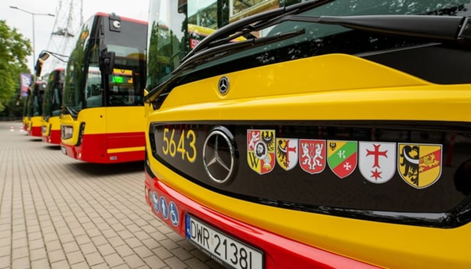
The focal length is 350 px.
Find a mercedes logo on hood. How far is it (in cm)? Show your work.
Location: (220, 155)
Edges: (218, 126), (220, 183)
Span in pixels = √((220 - 218)² + (183 - 126)²) = 57 px
Actual span ≈ 26.7 cm
Depth = focal length · actual span / span in pixels = 350 · 26.7 / 57 = 163.9 cm
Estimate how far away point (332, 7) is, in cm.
130.2
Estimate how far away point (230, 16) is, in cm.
194.9
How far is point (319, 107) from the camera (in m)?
1.222
